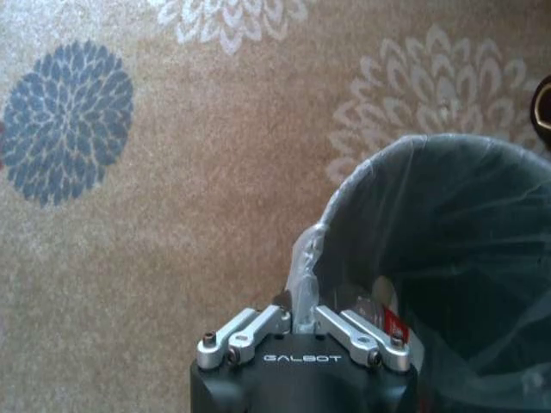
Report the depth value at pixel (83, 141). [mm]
579

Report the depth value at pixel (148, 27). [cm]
61.8

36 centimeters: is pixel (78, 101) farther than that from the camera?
yep

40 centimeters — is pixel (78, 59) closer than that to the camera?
nope

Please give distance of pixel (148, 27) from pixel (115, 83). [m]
0.120

